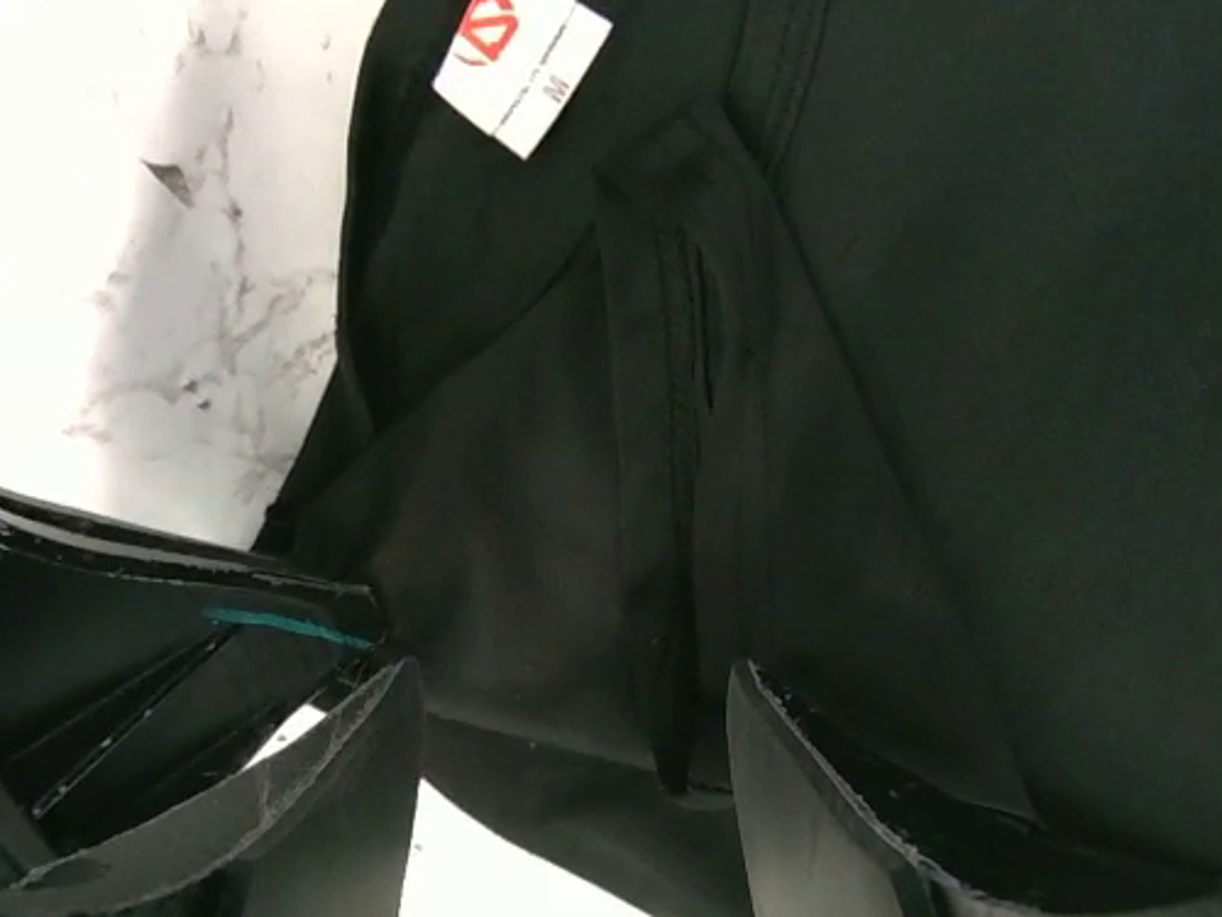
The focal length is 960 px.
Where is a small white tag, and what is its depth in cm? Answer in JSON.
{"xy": [526, 42], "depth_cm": 18.4}
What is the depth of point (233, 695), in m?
0.180
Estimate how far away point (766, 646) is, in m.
0.189
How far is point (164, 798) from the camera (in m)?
0.171
